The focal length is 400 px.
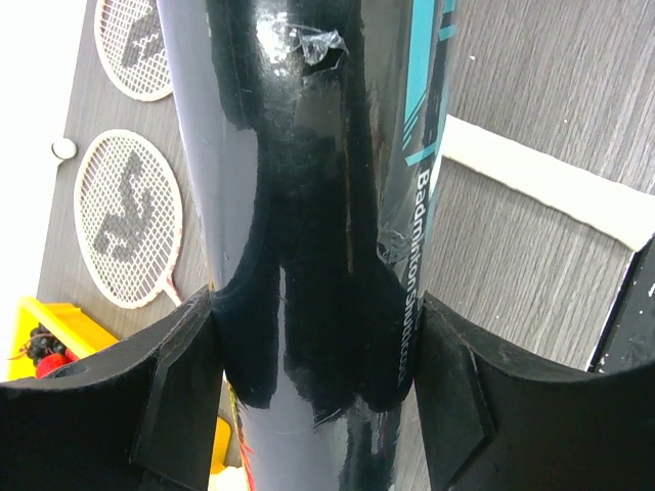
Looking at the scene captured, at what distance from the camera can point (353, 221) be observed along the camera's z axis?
3.21 inches

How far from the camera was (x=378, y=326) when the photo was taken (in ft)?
0.32

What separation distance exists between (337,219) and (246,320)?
3.7cm

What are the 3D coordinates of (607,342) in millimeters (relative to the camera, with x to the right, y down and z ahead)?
(164, 56, 235)

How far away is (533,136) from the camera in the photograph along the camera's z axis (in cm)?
25.7

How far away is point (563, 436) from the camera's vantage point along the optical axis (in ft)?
0.18

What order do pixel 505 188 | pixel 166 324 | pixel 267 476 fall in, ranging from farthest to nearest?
pixel 505 188, pixel 267 476, pixel 166 324

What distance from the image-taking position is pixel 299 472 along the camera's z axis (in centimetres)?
12.4

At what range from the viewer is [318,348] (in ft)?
0.32

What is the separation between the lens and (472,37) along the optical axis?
0.912 feet

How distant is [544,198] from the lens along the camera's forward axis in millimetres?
239

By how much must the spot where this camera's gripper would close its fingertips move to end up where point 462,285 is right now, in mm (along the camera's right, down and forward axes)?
(96, 8, 131)

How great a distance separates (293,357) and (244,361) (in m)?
0.02

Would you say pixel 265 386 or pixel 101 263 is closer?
pixel 265 386

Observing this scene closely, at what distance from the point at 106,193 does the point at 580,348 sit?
536mm

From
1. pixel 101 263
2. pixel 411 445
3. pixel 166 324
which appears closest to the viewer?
pixel 166 324

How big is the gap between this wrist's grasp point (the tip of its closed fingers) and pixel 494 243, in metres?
0.17

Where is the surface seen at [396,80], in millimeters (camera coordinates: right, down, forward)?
(12, -30, 71)

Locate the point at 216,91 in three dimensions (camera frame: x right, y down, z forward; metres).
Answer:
(-0.020, -0.028, 0.072)

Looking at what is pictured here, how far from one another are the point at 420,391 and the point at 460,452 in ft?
0.12

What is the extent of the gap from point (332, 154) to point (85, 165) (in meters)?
0.59

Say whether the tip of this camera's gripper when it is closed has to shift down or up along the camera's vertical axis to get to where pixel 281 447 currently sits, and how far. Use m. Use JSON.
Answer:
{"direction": "down", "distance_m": 0.041}

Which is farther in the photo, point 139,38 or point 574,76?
point 139,38

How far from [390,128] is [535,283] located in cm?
22.2

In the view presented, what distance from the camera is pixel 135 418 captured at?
2.81 inches

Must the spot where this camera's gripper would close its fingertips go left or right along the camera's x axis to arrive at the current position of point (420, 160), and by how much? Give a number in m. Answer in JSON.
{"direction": "right", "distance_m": 0.022}

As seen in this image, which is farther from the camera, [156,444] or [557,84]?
[557,84]
